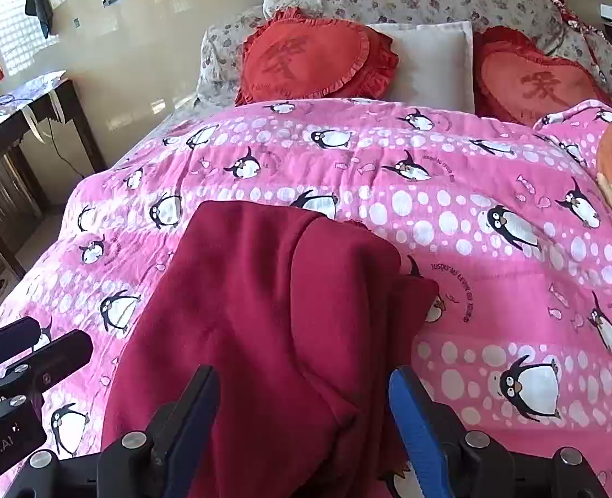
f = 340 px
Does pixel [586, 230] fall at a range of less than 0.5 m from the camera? Yes.
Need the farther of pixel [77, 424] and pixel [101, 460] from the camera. Pixel [77, 424].
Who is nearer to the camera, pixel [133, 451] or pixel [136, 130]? Pixel [133, 451].
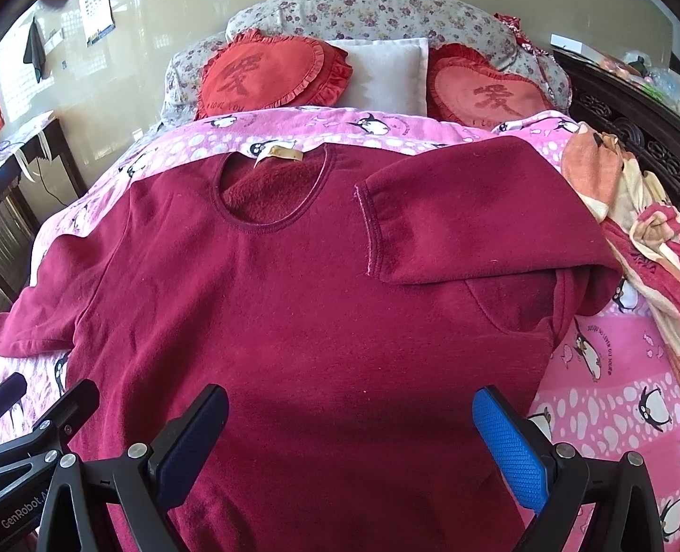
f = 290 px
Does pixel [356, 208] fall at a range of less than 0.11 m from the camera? No.
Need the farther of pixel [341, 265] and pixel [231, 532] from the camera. Pixel [341, 265].
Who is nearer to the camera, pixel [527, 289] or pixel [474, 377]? Pixel [474, 377].
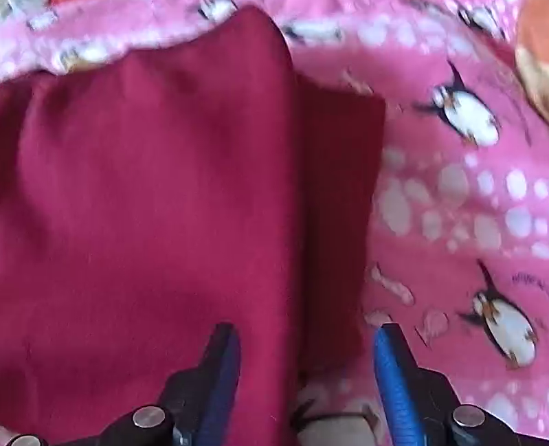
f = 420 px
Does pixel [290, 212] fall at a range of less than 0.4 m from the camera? Yes.
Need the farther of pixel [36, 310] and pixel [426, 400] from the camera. Pixel [36, 310].
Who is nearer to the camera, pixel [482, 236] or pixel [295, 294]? Pixel [295, 294].
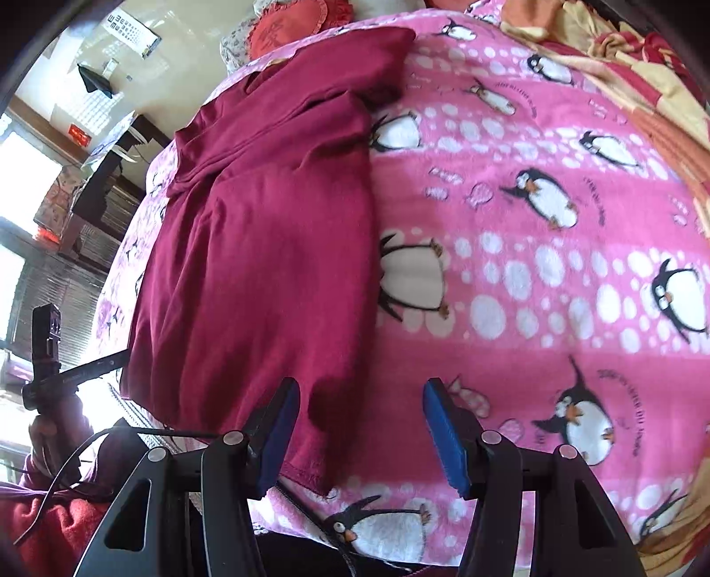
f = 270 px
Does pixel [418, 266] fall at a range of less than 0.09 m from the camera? No.
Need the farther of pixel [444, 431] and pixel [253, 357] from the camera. Pixel [253, 357].
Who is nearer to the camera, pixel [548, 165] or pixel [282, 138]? Pixel [548, 165].
